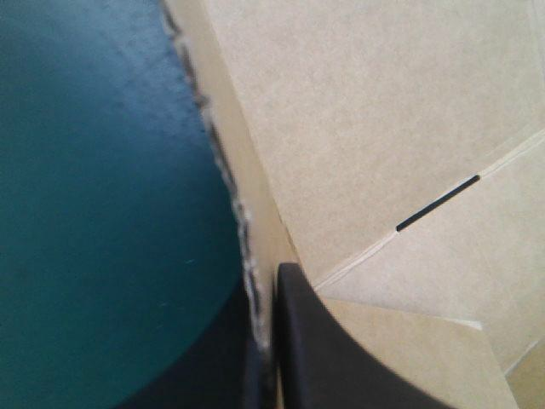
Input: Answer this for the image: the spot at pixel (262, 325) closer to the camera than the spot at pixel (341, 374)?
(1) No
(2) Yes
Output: (1) No
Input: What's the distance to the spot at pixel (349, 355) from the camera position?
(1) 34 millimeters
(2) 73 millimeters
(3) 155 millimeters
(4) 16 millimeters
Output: (2) 73 millimeters
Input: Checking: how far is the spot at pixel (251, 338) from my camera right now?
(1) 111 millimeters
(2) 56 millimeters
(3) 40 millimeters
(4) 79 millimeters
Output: (4) 79 millimeters
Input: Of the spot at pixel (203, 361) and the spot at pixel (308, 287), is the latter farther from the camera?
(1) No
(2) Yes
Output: (2) Yes
